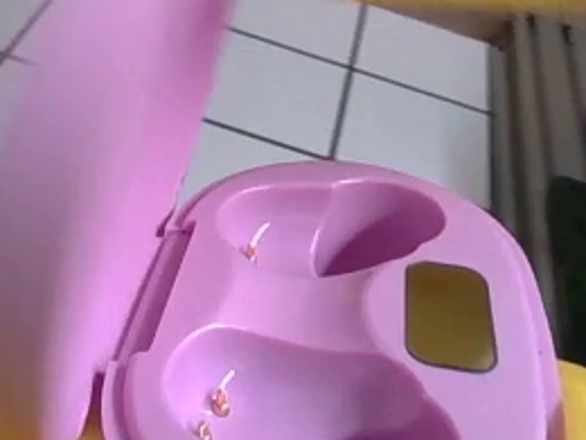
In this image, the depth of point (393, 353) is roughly 0.08 m.
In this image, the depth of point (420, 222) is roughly 0.11 m.
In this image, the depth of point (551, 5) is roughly 0.10 m.
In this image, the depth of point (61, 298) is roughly 0.06 m.
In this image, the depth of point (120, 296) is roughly 0.08 m.
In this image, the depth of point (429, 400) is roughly 0.08 m.
